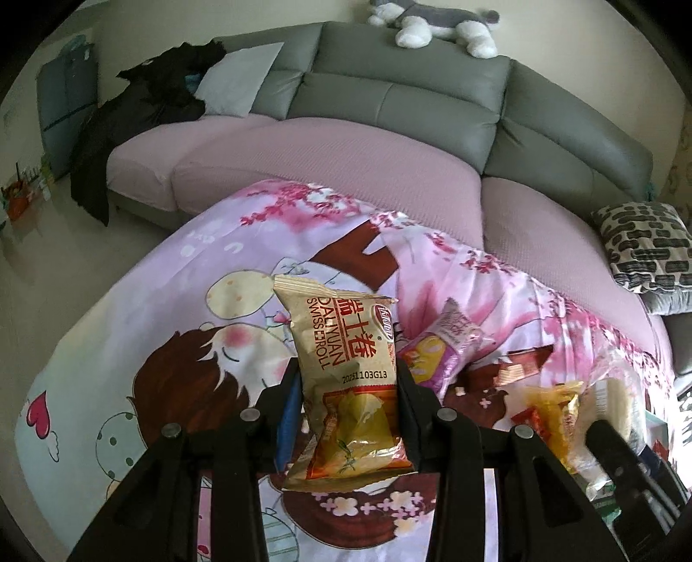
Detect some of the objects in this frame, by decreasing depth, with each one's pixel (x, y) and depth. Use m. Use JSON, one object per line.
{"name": "gray pink sofa", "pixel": [493, 155], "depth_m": 0.715}
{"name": "purple snack package", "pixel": [434, 359], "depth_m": 0.192}
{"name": "brown snack wrapper", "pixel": [516, 365], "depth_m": 0.188}
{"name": "yellow snack package", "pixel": [344, 340], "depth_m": 0.105}

